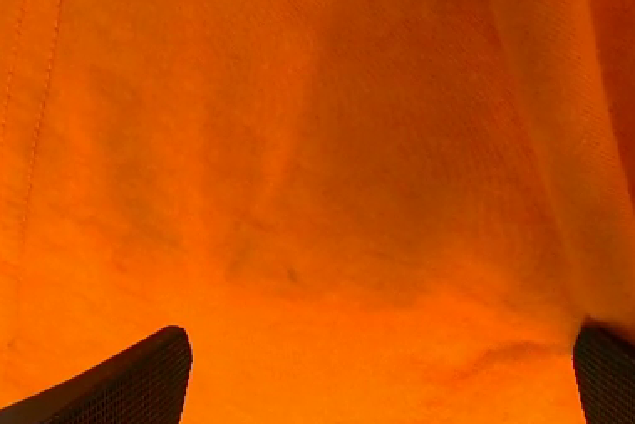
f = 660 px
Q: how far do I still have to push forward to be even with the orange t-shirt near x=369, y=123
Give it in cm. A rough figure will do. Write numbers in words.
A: two centimetres
